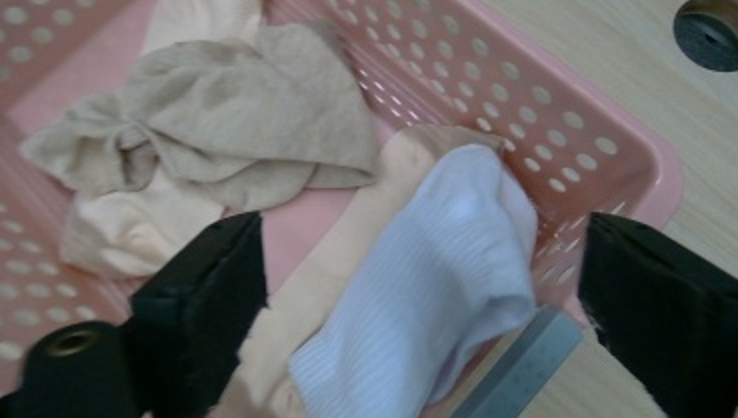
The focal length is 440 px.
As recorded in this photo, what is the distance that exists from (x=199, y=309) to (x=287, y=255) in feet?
0.52

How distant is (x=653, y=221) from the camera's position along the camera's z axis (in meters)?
0.13

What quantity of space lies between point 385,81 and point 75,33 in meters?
0.18

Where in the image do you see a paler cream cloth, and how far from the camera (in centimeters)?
[123,233], 22.5 centimeters

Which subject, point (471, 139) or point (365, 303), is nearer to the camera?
point (365, 303)

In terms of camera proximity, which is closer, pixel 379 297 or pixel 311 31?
pixel 379 297

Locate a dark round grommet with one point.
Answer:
(719,31)

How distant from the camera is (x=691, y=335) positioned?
63mm

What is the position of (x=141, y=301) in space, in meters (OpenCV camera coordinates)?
(-0.033, 0.013, 0.063)

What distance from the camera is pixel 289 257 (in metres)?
0.22

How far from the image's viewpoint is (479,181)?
0.555 ft

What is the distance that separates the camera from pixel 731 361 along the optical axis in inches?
2.41

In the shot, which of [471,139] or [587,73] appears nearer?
[471,139]

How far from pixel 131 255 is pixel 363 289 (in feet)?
0.40

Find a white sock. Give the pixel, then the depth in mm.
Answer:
[413, 279], 165 mm

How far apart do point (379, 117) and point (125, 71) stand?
15.2 cm

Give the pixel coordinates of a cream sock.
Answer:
[337,257]

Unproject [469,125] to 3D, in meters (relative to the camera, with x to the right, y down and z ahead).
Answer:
(0.051, -0.043, 0.219)

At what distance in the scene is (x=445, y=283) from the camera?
15.3cm

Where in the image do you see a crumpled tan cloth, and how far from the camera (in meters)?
(223,111), 0.213 meters

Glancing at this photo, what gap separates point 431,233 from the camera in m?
0.17

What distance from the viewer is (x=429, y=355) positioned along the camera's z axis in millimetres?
151
